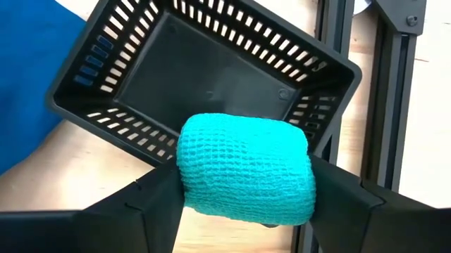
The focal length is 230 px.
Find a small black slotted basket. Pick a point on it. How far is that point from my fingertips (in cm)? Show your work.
Where the fingertips would meet: at (246, 164), depth ~ 10.9 cm
Small black slotted basket: at (174, 59), depth ~ 18.1 cm
Forward = object depth - fingertip depth = 18.1 - 10.9 = 7.2 cm
Right of the fingertips ~ -5.0 cm
Down from the fingertips ~ -7.1 cm
Total distance = sqrt(forward**2 + right**2 + down**2) = sqrt(7.2**2 + (-5.0)**2 + (-7.1)**2) = 11.3 cm
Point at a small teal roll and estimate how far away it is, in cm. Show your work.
Location: (243, 161)
Edge pixels: (177, 161), (313, 176)
Size in pixels = sqrt((313 - 177)**2 + (176 - 161)**2) = 137 px
Actual size ~ 5.2 cm
Distance = focal length * actual size / size in pixels = 230 * 5.2 / 137 = 8.7 cm
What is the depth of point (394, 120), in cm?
18.3
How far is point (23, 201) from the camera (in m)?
0.177
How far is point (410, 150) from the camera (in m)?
0.198
